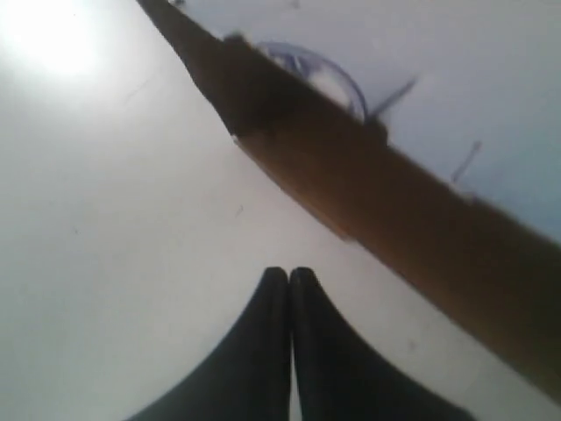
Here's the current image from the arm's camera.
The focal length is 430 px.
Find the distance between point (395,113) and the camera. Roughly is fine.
around 0.25 m
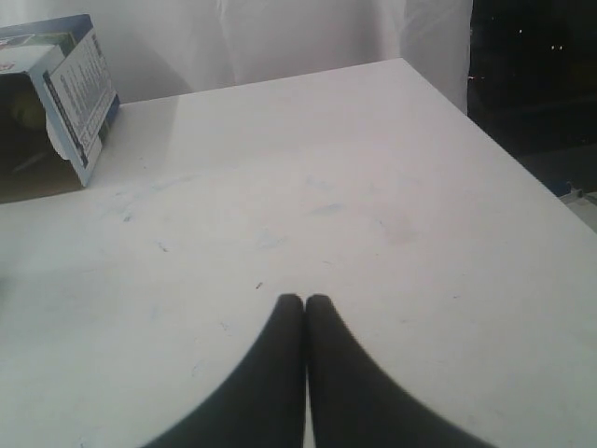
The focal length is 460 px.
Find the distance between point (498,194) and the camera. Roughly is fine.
around 0.42 m
